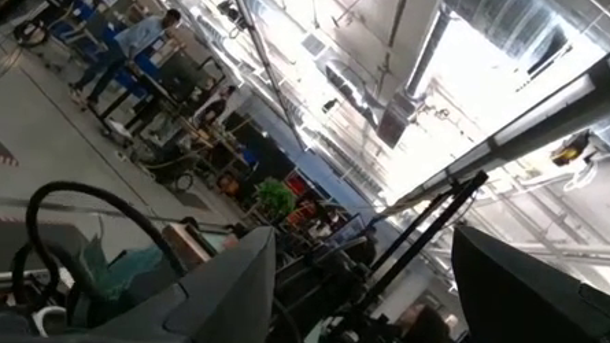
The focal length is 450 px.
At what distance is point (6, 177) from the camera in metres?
2.97

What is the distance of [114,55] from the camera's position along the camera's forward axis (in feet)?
17.00

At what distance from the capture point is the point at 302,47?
17.186 ft

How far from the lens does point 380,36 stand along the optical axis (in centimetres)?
415.2

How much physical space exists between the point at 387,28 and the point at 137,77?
9.903ft

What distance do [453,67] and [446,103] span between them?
1.687 feet

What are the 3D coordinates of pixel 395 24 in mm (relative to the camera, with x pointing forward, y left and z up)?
(3787, -782, 1270)

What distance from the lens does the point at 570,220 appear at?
12.323 ft

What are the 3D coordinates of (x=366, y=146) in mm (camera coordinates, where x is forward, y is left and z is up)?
(5307, -744, 304)

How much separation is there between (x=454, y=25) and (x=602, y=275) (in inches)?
102.12

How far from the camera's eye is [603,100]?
5.008 ft

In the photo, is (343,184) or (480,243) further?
(343,184)

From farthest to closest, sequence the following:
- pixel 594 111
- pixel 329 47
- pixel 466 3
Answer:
pixel 329 47, pixel 466 3, pixel 594 111

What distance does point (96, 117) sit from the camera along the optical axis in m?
5.41

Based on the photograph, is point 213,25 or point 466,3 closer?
point 466,3

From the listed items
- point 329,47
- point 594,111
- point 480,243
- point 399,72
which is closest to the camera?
point 480,243

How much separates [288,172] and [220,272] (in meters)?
5.45

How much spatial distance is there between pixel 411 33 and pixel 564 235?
230.3 centimetres

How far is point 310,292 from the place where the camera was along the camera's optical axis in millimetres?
494

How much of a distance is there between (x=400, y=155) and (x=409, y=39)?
167.1cm

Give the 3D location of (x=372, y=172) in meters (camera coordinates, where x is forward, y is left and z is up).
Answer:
(5.304, -0.809, -0.008)

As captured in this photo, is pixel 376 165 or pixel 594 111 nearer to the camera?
pixel 594 111

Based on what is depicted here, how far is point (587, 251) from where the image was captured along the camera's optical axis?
3659mm
